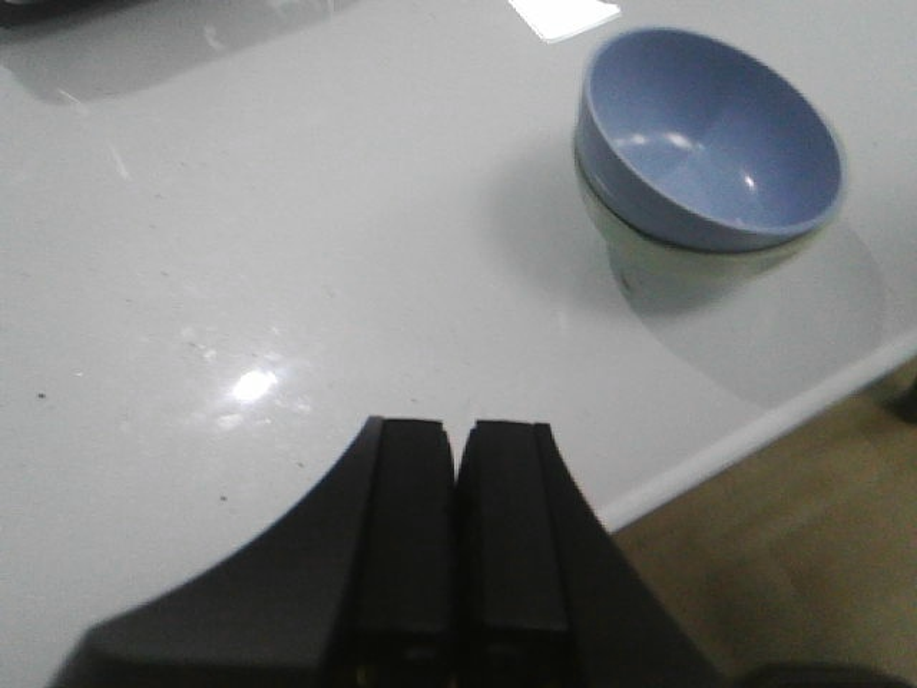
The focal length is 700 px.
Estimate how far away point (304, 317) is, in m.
0.380
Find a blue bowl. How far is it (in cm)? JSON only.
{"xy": [698, 144], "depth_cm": 40.1}
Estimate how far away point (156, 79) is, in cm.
49.1
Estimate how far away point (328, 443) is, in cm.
34.1
